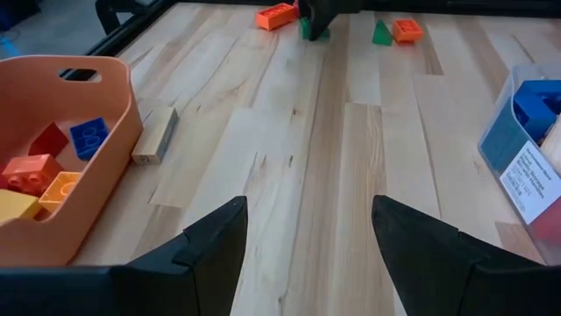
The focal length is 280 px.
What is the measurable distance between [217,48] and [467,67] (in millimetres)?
370

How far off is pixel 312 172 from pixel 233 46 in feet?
0.918

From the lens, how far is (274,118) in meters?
0.332

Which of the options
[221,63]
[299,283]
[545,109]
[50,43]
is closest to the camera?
[299,283]

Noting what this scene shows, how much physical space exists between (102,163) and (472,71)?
1.500 ft

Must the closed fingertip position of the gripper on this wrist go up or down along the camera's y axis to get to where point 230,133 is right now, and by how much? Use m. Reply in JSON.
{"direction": "up", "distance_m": 0.049}

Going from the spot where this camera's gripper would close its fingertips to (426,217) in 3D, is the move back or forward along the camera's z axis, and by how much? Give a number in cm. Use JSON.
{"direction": "back", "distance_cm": 2.5}

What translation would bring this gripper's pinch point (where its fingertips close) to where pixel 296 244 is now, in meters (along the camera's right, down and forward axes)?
(0.001, 0.048, 0.118)

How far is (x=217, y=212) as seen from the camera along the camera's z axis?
0.291 ft

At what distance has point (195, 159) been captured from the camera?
0.958 ft

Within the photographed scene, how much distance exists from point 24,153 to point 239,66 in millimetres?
270

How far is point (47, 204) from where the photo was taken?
0.747ft

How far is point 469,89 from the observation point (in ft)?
1.184

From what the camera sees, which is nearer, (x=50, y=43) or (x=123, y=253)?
(x=123, y=253)

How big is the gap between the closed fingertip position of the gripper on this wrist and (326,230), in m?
0.134

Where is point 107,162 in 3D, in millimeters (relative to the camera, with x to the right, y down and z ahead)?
(-152, 2, 244)

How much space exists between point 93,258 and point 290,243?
0.158 metres

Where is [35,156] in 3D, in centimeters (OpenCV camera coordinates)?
(-21.9, -0.4, 24.9)

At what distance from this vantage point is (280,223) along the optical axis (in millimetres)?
241

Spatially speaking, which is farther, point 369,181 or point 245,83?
point 245,83

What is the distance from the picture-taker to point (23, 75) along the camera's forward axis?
28.4 cm

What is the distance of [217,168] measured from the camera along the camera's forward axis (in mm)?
283

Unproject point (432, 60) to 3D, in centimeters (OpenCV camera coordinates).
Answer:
(21.8, -14.6, 41.1)

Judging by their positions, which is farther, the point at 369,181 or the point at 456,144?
the point at 456,144

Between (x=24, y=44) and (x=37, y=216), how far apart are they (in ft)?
9.595

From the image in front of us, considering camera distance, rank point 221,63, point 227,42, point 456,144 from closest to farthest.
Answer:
point 456,144 < point 221,63 < point 227,42

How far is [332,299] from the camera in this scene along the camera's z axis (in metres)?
0.200
